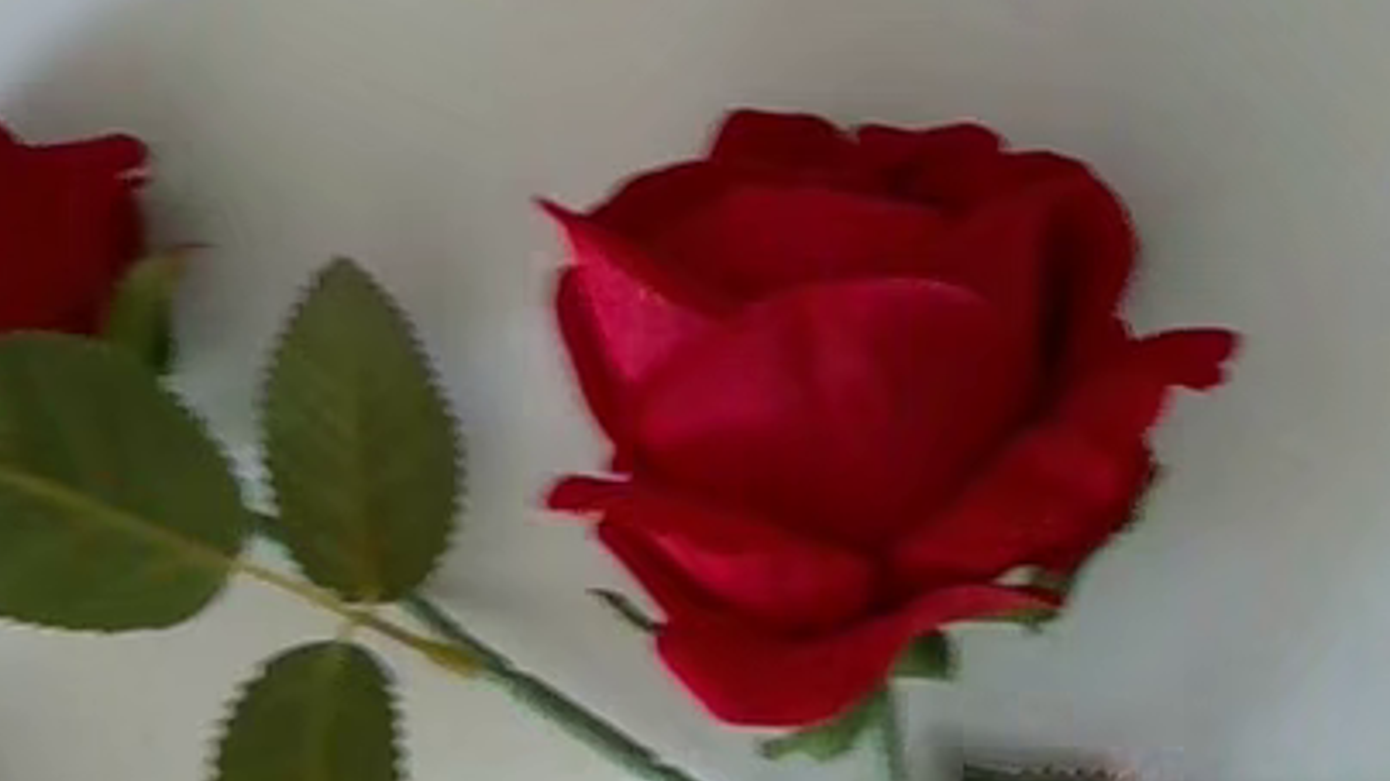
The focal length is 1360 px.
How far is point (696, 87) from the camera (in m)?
0.21
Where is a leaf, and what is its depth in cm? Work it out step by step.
Location: (53, 479)
Edge pixels: (55, 335), (55, 624)
Apparent size = 624 - 335 = 289 px
Real size ≈ 4.3 cm
Depth = focal length · real size / apparent size = 1360 · 4.3 / 289 = 20.2 cm
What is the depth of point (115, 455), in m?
0.20
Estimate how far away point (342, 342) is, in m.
0.21
